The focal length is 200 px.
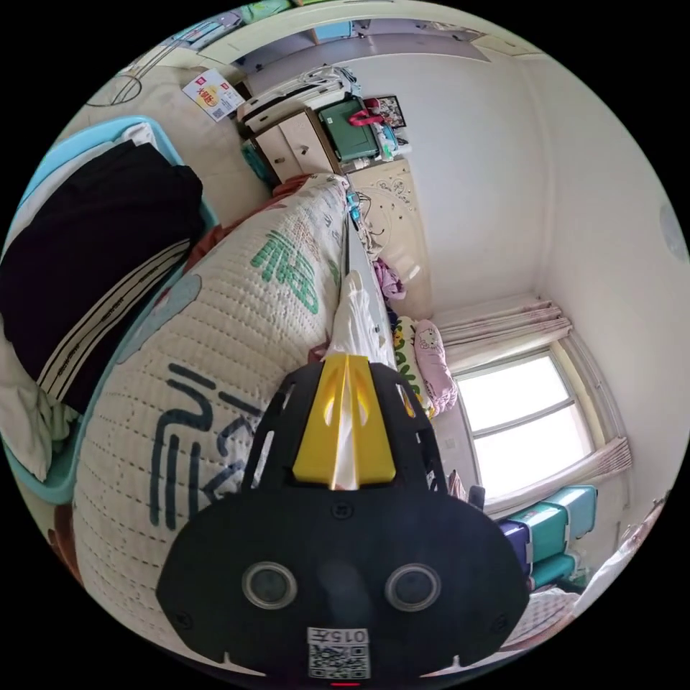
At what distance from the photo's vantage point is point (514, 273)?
8.934 ft

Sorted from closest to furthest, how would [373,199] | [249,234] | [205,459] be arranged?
[205,459] < [249,234] < [373,199]

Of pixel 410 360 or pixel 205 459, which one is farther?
pixel 410 360

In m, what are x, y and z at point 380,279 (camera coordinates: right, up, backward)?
(0.422, 0.943, -2.540)

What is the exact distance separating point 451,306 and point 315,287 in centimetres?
383.3

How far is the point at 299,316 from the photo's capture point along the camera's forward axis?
0.248 metres

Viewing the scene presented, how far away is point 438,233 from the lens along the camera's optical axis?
2.487m

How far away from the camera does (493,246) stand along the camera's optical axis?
246.3 centimetres

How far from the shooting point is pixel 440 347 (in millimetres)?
2377

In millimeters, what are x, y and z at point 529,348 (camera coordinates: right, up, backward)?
(3145, 33, -2657)

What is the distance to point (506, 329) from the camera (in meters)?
2.735

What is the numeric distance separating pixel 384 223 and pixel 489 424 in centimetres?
318.3

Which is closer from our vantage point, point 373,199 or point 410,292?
point 373,199

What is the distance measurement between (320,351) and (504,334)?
11.684 feet

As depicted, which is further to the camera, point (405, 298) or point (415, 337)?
point (405, 298)

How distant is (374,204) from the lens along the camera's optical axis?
82.37 inches

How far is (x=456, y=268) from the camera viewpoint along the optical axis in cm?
290.6

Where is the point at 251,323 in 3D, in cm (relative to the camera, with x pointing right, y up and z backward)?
(-8.9, 2.6, -17.2)

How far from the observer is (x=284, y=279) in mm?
249

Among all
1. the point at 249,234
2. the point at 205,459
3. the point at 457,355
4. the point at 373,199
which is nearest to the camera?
the point at 205,459

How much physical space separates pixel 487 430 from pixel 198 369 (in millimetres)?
3301

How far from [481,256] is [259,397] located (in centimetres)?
371.1

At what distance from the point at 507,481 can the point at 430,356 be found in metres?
2.062
